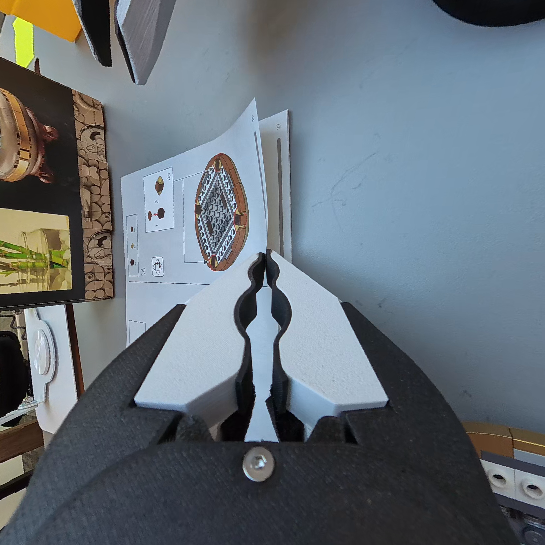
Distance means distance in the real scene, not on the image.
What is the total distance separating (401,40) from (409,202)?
68 mm

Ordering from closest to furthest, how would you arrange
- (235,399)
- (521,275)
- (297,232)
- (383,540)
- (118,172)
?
(383,540), (235,399), (521,275), (297,232), (118,172)

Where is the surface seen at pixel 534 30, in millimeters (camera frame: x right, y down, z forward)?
(89, -82, 94)

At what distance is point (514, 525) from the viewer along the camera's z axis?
86mm

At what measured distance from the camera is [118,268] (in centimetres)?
25.3

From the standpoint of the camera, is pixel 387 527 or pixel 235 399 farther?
pixel 235 399

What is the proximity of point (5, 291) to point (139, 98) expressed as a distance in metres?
0.186

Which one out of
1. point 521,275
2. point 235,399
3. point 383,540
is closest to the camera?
point 383,540

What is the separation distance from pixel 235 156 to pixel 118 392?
14.6cm

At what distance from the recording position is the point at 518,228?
0.319 feet

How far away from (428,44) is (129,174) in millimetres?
227

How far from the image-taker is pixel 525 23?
0.312ft

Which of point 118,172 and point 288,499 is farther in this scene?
point 118,172

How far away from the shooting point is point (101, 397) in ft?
0.212

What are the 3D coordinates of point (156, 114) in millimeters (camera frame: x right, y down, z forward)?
(-93, -126, 213)

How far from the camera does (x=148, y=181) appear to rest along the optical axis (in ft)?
0.728

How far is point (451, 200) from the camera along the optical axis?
0.353 ft

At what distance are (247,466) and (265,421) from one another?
12.1 cm

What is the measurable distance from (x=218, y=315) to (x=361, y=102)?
0.382ft

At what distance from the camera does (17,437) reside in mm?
1847

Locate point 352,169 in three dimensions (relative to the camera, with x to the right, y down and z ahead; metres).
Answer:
(0.038, -0.049, 0.129)

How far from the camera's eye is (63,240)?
0.737 ft

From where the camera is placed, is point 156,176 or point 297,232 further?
point 156,176
